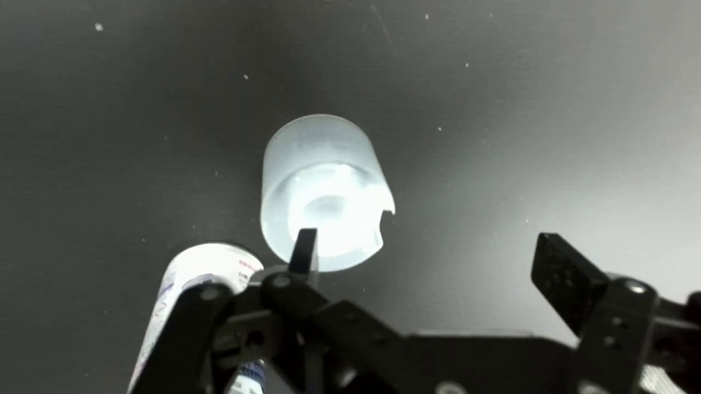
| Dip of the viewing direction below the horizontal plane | 55 deg |
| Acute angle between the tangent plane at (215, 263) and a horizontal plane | 89 deg |
